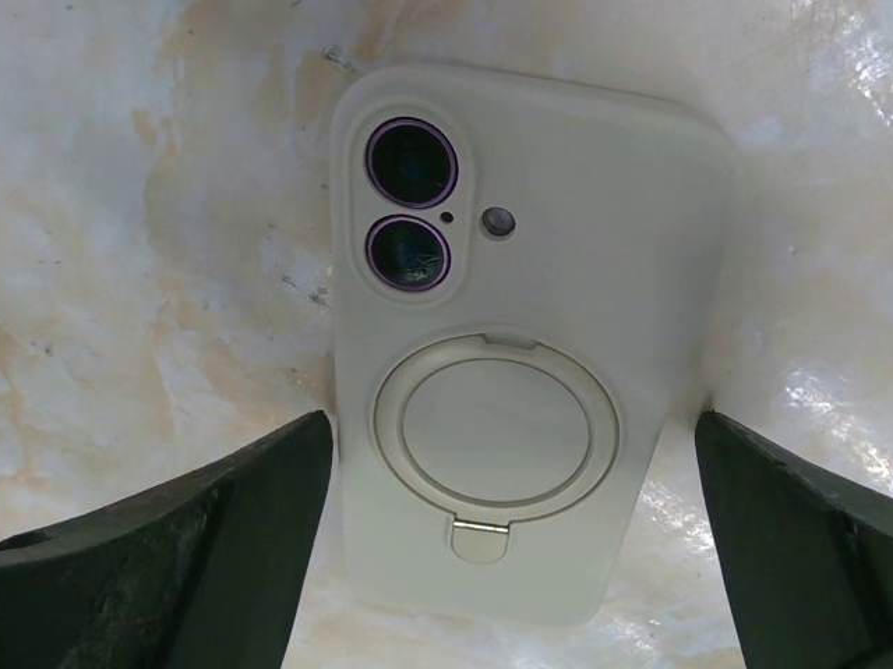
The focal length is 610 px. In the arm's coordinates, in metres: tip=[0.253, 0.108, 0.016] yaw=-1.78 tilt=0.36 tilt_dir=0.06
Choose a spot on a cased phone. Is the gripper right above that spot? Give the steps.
Cased phone: pixel (532, 191)
Spot straight below the gripper: (514, 421)
Offset right in the picture ≈ 0.004 m
Offset up in the picture ≈ 0.060 m
Picture right, in the arm's axes = (cos(yaw), sin(yaw)) = (cos(-1.78), sin(-1.78)) = (-0.208, -0.978)
Picture up, in the arm's axes = (-sin(yaw), cos(yaw)) = (0.978, -0.208)
Move = offset right · picture right + offset up · picture up = 0.004 · (-0.208, -0.978) + 0.060 · (0.978, -0.208) = (0.058, -0.016) m
New position = tip + move = (0.253, 0.108) + (0.058, -0.016) = (0.311, 0.092) m
Length of the move = √(0.058² + (-0.016)²) = 0.060 m
Lined up (within 0.02 m)? 0.060 ≥ 0.02, so no
